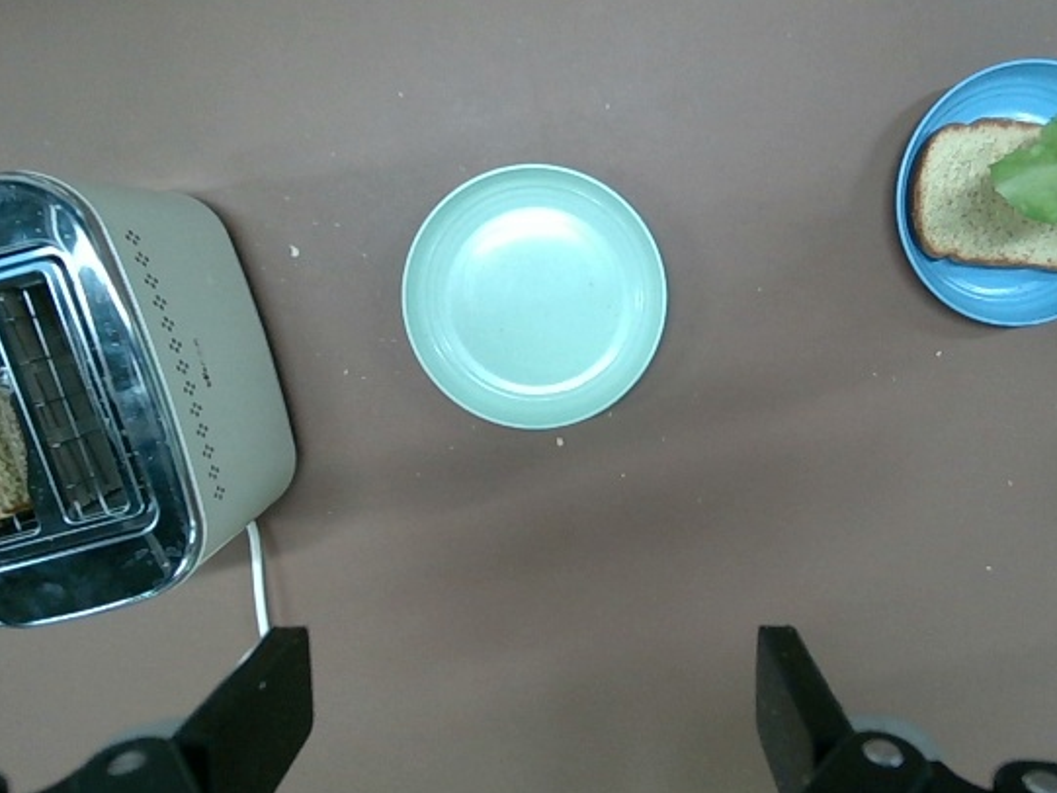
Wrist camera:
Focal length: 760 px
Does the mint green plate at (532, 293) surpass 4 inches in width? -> Yes.
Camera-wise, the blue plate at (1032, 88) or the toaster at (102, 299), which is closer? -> The toaster is nearer.
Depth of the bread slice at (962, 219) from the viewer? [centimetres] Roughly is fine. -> Its depth is about 56 centimetres.
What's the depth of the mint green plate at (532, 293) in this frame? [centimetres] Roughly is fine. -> Close to 58 centimetres.
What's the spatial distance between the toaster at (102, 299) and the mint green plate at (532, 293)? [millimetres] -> Best guess: 284 millimetres.
